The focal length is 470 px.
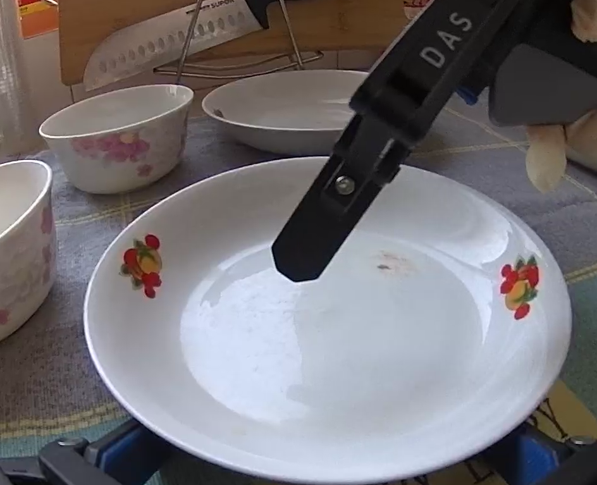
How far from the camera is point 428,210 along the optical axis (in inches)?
8.97

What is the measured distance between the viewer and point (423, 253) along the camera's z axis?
0.721 ft

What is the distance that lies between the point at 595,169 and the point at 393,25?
26.0 cm

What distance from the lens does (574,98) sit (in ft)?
0.521

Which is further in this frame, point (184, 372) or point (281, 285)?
point (281, 285)

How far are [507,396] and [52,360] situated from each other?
0.175 m

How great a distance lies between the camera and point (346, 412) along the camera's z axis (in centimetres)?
14.4

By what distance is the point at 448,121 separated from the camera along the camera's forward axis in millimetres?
409

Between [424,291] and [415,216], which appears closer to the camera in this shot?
[424,291]

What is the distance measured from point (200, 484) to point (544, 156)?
176 millimetres

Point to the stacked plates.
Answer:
(327, 331)

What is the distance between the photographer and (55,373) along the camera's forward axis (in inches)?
6.74

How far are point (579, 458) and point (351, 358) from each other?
0.326 ft

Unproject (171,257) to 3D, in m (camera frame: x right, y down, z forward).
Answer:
(-0.056, 0.006, 0.206)

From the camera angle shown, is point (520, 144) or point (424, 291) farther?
point (520, 144)

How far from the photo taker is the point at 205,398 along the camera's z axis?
0.148 meters

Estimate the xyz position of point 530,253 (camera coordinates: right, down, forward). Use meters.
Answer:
(0.095, 0.003, 0.178)

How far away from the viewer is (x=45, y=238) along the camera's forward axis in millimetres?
185
